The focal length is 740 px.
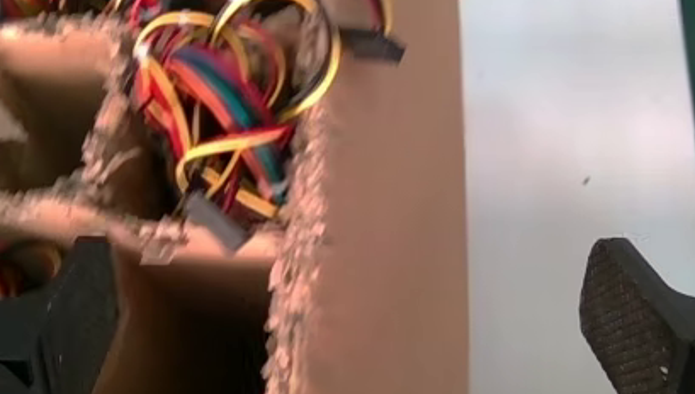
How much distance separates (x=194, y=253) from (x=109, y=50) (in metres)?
0.101

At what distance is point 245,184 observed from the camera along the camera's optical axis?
0.272 metres

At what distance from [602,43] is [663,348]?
474 millimetres

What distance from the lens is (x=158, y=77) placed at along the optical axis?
28.3 centimetres

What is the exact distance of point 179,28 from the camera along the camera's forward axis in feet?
0.936

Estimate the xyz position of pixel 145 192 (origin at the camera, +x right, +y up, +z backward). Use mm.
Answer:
(-87, 2, -313)

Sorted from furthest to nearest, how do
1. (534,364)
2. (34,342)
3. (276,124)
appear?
(534,364) > (276,124) > (34,342)

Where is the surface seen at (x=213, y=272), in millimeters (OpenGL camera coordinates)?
(-56, -31, -303)

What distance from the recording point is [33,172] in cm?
35.0

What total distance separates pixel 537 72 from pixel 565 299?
17.3cm

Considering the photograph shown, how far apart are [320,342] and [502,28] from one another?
15.54 inches

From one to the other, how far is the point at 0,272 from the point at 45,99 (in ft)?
0.282

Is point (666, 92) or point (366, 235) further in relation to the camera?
point (666, 92)

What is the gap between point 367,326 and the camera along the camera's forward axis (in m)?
0.265

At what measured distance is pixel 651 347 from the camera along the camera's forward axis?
0.438 feet

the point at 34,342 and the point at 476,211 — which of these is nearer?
the point at 34,342

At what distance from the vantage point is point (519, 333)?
0.472 metres

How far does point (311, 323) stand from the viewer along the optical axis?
233 mm

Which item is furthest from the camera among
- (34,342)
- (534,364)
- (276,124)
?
(534,364)

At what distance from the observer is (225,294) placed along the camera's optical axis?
330mm

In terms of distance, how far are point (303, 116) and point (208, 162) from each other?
40 millimetres

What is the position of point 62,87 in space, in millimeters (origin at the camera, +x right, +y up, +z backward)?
(-133, 51, -340)
